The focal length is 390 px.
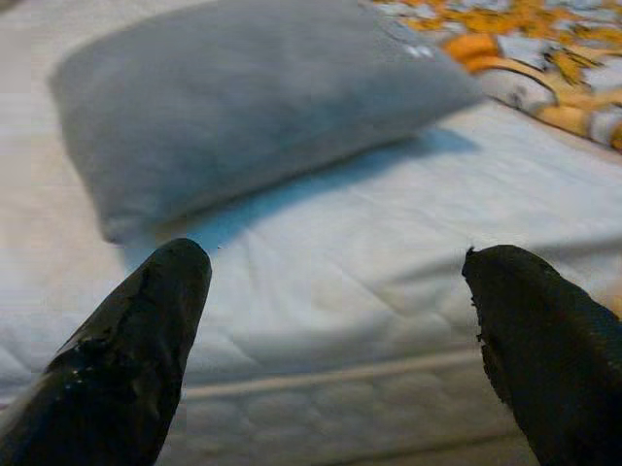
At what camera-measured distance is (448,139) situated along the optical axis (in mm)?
484

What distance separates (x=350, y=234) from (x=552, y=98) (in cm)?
36.1

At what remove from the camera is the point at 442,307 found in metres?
0.342

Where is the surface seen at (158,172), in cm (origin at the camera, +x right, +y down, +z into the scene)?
(-10.6, -4.2, 27.7)

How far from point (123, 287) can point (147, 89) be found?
0.876 ft

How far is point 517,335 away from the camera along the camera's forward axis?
79 millimetres

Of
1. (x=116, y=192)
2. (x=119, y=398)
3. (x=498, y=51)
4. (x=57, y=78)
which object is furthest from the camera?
(x=498, y=51)

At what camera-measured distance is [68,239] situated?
1.168 feet

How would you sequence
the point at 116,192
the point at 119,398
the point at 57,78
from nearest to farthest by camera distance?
the point at 119,398, the point at 116,192, the point at 57,78

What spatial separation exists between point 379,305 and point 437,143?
0.243 meters

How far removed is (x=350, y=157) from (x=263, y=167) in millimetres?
144

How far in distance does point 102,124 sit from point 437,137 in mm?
371

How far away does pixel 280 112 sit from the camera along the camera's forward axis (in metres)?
0.324

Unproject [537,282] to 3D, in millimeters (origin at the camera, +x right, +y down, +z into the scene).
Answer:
(45, 10, 77)

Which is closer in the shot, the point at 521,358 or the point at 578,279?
the point at 521,358

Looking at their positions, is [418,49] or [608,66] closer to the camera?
[418,49]

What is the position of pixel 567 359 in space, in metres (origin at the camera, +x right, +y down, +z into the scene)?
(0.043, 0.021, 0.066)

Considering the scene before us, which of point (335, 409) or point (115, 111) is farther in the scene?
point (335, 409)

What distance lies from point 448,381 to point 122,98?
383 mm

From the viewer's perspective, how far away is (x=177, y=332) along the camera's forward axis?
0.249 ft

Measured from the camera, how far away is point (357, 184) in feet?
1.379

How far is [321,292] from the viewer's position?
33.7cm

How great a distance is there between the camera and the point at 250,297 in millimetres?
333
